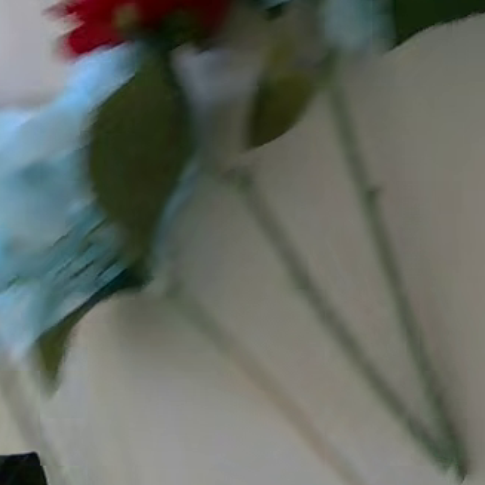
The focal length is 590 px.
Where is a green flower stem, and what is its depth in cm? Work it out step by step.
Pixel: (367, 192)
Opposite edges: (329, 75), (461, 478)
Size in the image = √((461 - 329)² + (478 - 75)²) = 424 px
True size ≈ 20.1 cm
Depth = focal length · true size / size in the image = 590 · 20.1 / 424 = 28.0 cm
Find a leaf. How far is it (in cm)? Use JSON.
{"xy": [138, 146], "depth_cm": 27.9}
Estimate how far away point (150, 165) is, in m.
0.29
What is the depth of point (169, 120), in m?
0.29
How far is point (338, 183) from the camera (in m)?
0.29
